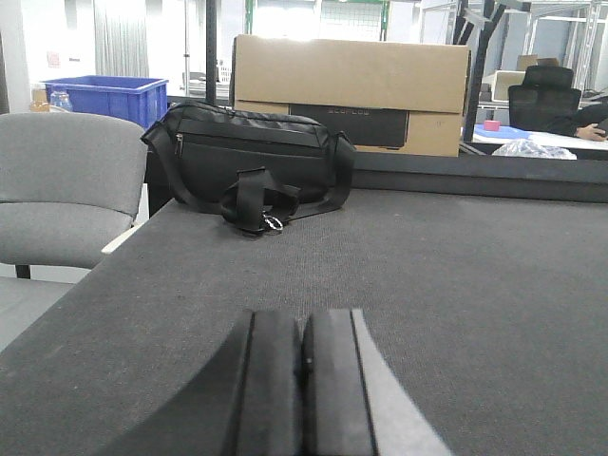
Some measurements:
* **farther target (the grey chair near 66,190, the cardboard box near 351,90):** The grey chair.
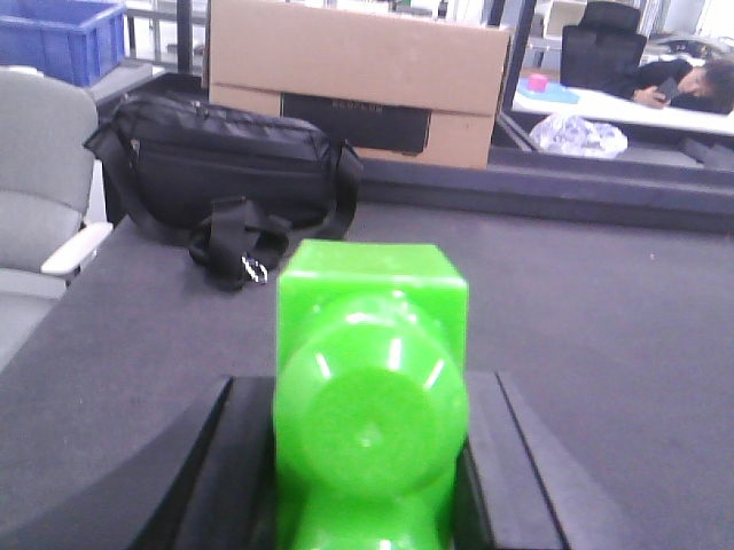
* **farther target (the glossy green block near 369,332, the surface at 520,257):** The surface at 520,257.
